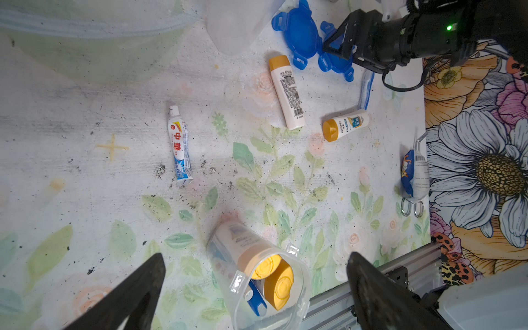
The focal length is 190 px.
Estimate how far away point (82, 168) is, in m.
0.214
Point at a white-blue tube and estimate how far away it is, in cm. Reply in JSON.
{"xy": [180, 148], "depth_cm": 24.5}
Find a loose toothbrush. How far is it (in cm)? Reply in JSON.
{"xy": [365, 88], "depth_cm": 43.7}
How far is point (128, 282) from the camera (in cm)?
7.4
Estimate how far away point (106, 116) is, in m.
0.225
